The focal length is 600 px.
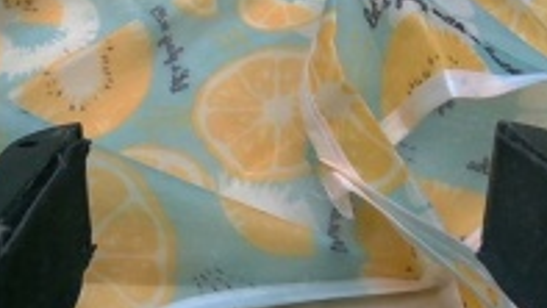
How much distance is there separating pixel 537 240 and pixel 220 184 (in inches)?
4.09

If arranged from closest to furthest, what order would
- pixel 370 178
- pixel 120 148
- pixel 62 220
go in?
pixel 62 220 → pixel 370 178 → pixel 120 148

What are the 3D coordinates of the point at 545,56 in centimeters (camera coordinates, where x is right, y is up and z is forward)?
(7.8, 2.8, 17.5)

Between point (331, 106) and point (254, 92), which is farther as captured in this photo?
point (254, 92)

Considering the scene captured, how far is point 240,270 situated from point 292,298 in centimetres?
1.5

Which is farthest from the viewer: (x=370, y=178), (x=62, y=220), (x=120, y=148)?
(x=120, y=148)

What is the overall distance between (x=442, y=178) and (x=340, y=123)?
0.034m

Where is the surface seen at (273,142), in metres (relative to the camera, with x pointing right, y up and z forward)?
(0.000, 0.004, 0.183)

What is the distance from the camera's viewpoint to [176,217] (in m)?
0.153

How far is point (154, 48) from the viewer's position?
20.2 centimetres

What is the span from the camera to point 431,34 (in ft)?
0.504

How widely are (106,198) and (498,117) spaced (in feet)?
0.333

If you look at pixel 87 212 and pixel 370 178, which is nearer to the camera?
pixel 87 212

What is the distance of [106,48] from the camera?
0.197 metres

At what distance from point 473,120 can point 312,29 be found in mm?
74

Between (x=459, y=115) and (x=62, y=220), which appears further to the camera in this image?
(x=459, y=115)

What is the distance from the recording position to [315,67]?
6.38 inches

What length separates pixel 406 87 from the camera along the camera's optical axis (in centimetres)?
15.5

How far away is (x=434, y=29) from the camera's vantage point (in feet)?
0.511

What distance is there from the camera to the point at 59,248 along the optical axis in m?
0.086

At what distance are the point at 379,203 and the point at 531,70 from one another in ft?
0.193

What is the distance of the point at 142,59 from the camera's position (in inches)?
7.87

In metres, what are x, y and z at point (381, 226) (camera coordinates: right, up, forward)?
(0.027, -0.018, 0.156)
